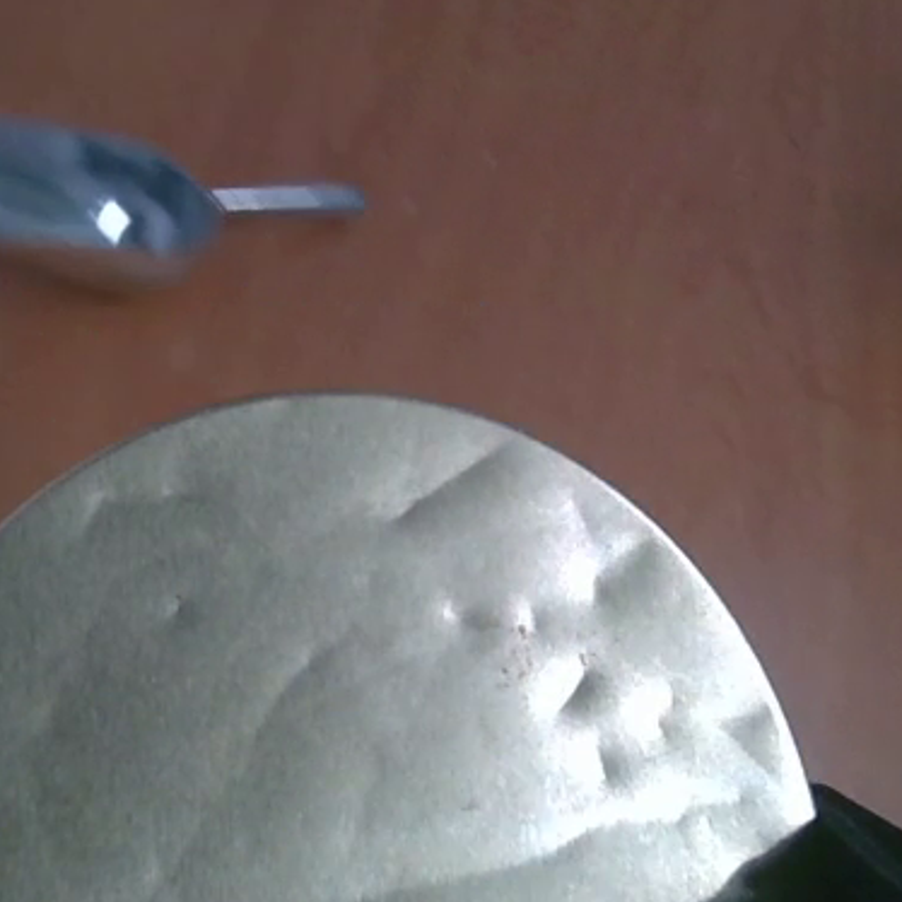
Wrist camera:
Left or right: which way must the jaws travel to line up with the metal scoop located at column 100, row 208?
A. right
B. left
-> B.
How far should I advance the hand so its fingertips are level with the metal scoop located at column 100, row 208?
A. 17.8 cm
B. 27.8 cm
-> B.
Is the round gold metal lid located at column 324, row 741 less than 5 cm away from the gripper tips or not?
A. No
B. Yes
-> B.
